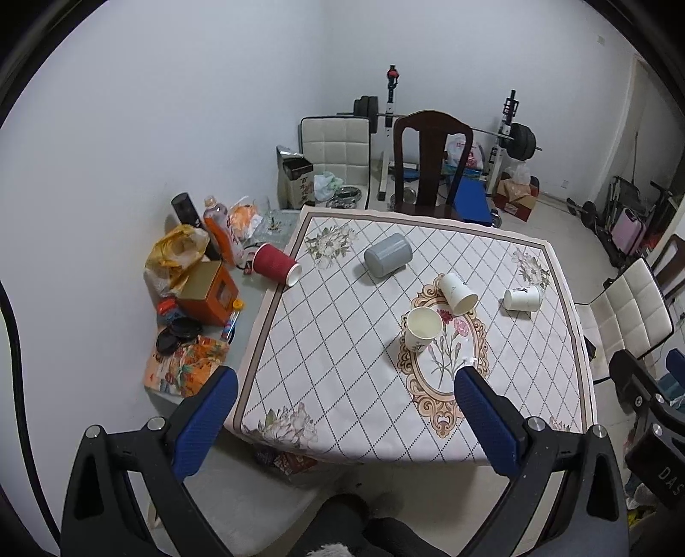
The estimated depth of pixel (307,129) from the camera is 4.2 feet.
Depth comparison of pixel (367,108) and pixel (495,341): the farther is pixel (367,108).
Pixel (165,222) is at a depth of 1.8 feet.
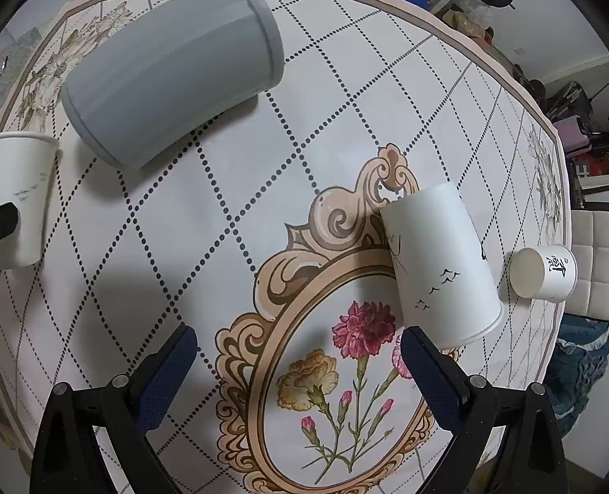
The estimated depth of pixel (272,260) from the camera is 0.5 feet.
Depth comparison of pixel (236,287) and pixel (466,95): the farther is pixel (466,95).
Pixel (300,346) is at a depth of 0.5 feet.
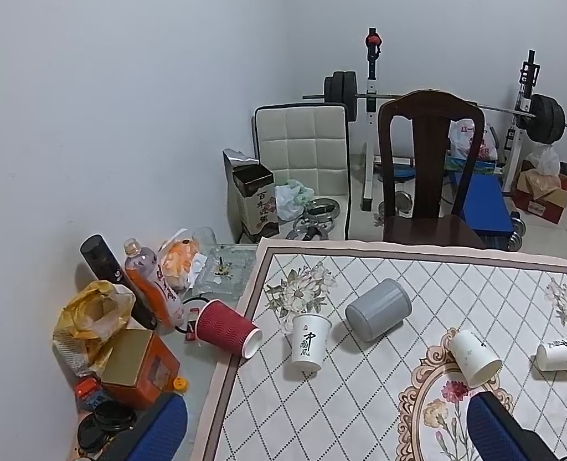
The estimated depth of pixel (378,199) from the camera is 7.1 feet.
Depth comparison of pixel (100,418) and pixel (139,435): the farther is pixel (100,418).
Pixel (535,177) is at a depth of 5.7 feet.
